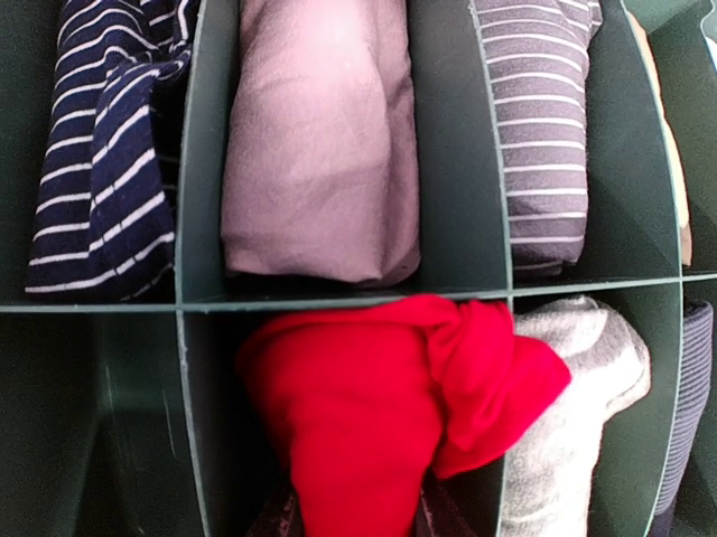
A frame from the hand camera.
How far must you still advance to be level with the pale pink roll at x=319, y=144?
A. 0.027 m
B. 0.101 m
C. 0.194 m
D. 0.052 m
A. 0.027 m
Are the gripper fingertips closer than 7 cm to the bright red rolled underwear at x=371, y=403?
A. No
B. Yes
B. Yes
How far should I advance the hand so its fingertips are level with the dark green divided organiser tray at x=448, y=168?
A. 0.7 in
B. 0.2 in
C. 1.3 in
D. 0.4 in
C. 1.3 in
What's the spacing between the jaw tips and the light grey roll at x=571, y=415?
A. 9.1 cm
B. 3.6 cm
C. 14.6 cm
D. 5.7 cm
D. 5.7 cm
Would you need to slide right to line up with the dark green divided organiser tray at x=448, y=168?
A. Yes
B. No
A. Yes
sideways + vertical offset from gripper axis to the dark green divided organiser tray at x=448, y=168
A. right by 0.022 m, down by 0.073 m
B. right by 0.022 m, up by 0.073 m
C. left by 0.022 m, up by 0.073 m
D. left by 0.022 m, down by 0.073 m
B. right by 0.022 m, up by 0.073 m
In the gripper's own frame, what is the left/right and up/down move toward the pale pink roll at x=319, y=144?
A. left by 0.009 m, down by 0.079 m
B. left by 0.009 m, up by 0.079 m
B. left by 0.009 m, up by 0.079 m
